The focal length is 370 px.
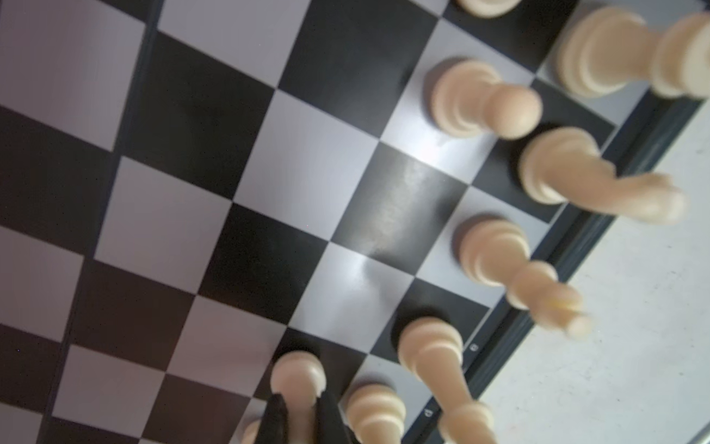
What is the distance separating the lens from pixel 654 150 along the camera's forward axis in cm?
10.6

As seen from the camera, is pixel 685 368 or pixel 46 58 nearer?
pixel 46 58

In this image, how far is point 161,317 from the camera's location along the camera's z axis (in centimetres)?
9.4

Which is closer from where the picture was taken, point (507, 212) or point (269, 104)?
point (269, 104)

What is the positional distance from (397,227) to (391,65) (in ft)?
0.124

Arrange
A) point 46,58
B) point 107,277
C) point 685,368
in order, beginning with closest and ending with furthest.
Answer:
point 46,58 → point 107,277 → point 685,368

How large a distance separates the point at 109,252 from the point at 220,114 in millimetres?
44

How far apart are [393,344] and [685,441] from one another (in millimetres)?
174

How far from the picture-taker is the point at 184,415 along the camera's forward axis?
0.355 feet

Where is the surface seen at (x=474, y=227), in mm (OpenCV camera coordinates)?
(30, 1, 104)

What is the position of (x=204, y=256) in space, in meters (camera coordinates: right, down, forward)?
(-0.040, 0.009, 0.090)

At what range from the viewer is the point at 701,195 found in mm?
146

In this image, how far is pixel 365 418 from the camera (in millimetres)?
111

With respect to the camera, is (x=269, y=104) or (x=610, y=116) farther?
(x=610, y=116)

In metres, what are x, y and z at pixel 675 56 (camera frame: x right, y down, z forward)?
(0.053, -0.026, 0.071)

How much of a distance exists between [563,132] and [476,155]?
0.062ft

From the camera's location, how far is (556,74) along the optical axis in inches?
3.73

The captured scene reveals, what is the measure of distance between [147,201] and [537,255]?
0.349ft

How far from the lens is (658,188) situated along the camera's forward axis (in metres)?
0.077

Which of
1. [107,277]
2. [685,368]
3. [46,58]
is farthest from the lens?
[685,368]

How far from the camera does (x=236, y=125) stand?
8.1 cm

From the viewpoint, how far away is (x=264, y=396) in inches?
4.41

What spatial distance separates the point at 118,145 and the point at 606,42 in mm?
107
